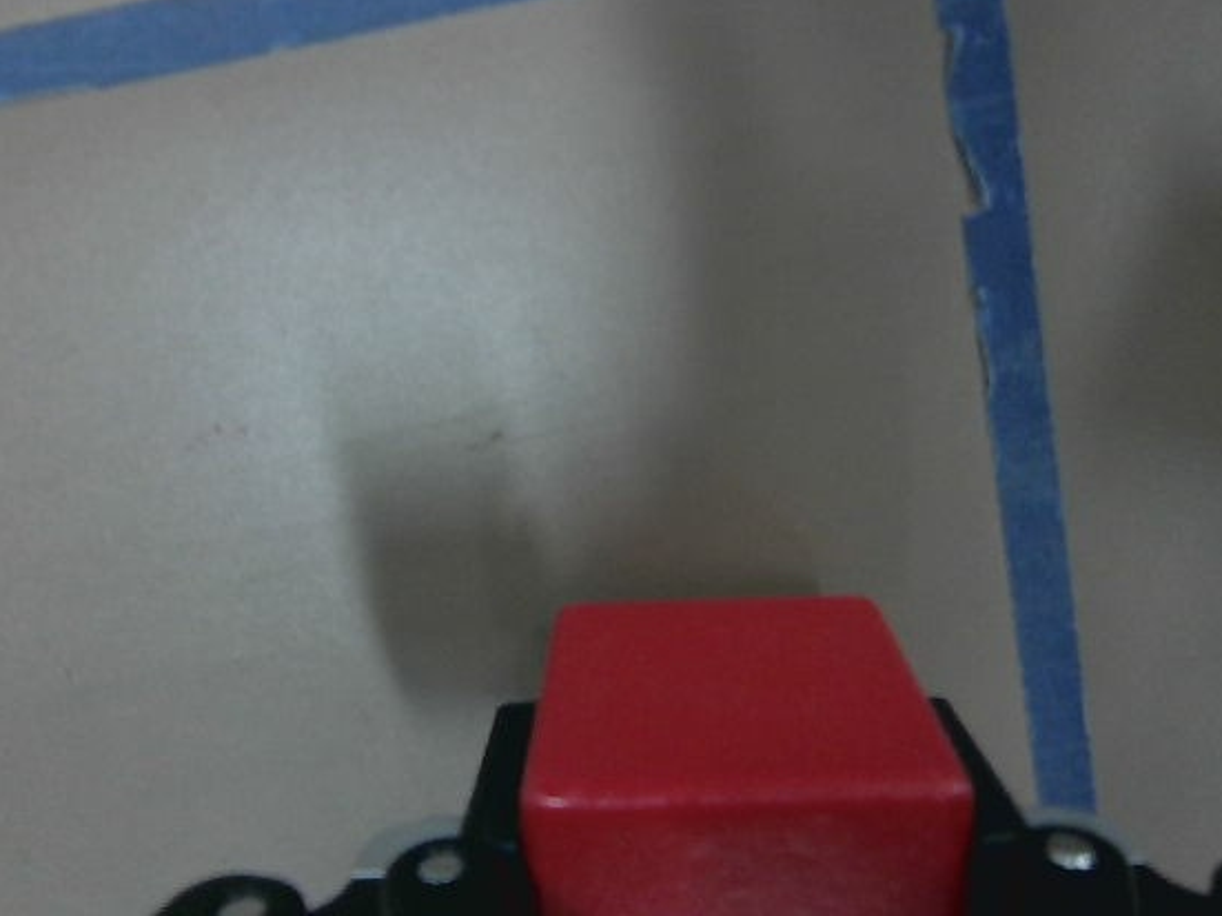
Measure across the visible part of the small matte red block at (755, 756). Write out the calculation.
Real span ≈ 4.8 cm
Opposite edges: (528, 756), (954, 756)
Span in the image = 954 - 528 = 426 px
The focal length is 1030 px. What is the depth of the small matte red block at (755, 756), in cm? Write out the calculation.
Distance = focal length × real span / span in the image = 1030 × 4.8 / 426 = 11.6 cm
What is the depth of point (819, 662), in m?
0.135
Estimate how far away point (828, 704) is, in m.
0.126
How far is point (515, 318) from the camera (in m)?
0.152
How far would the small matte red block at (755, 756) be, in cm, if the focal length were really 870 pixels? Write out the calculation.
Distance = focal length × real span / span in the image = 870 × 4.8 / 426 = 9.8 cm
